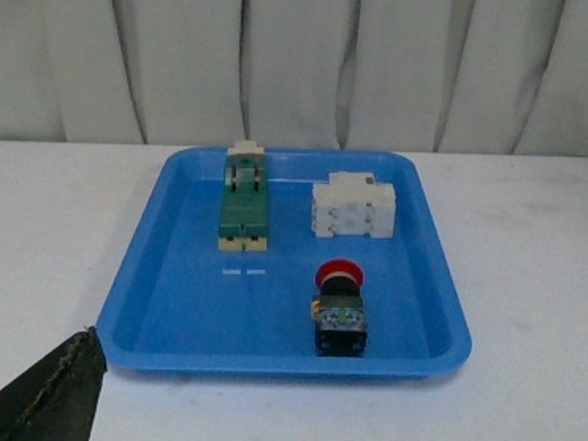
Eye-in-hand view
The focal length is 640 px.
Is the button near x=338, y=306 still farther away than 10 centimetres along the line the tool tip is pointing? yes
